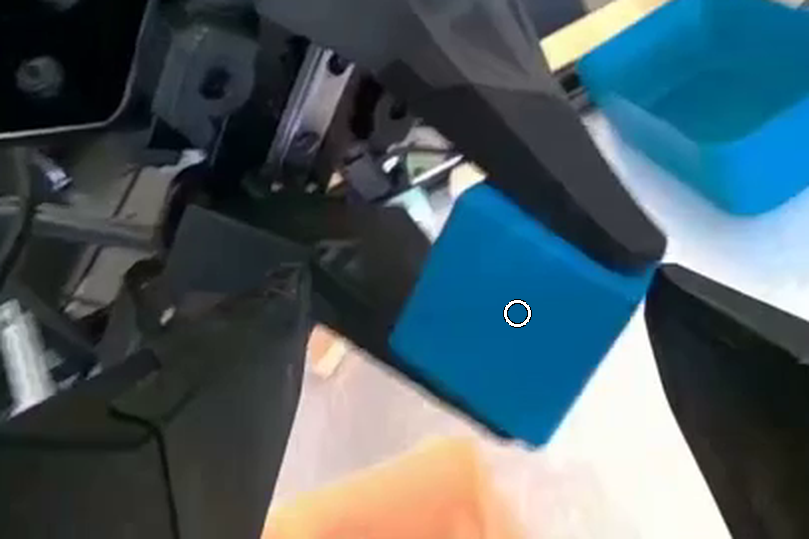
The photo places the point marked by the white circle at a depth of ten centimetres.
